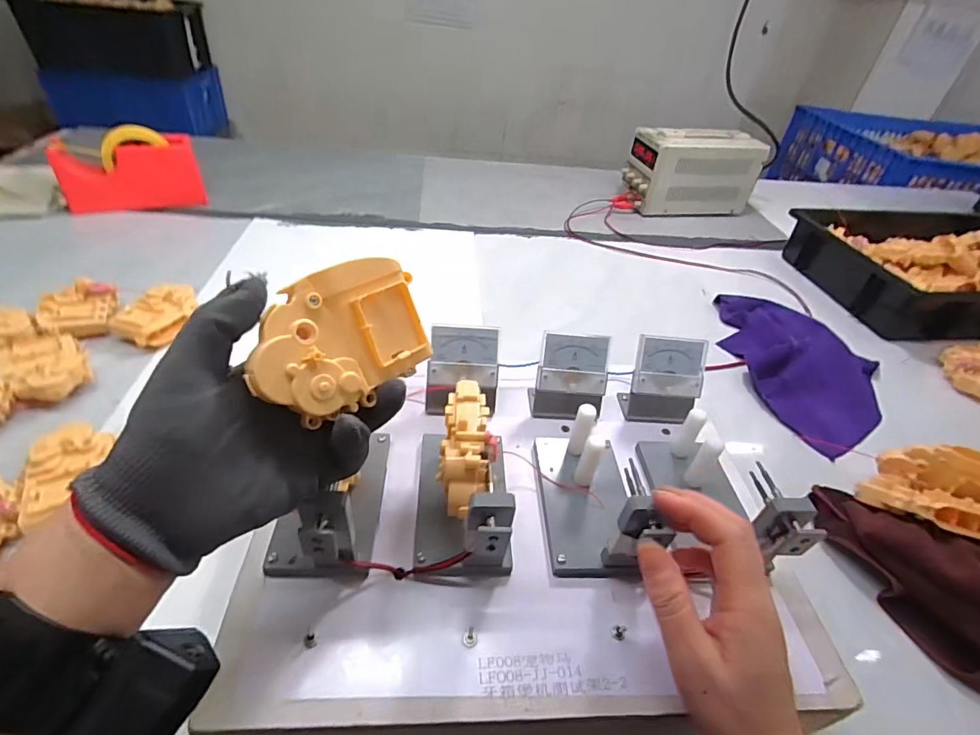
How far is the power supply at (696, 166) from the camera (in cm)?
104.8
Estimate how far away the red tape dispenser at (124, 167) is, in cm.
80.1
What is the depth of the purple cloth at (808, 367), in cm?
66.7
